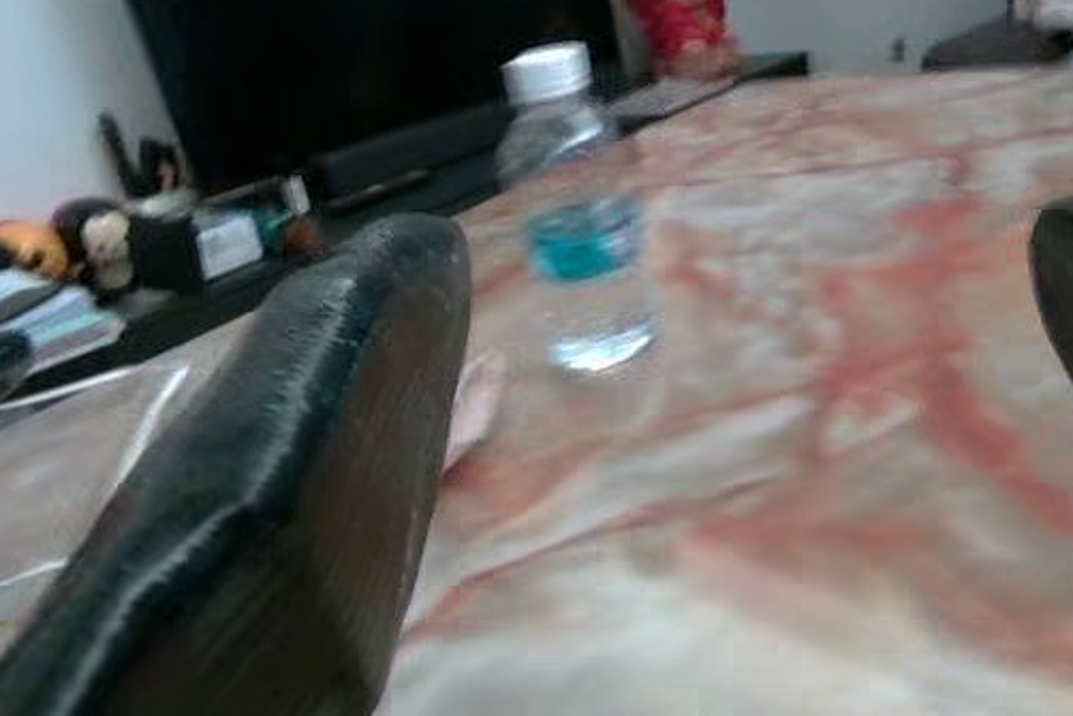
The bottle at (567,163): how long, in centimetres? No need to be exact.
Approx. 14 cm
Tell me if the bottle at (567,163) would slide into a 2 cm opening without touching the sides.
No
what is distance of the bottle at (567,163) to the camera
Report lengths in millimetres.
Approx. 361 mm
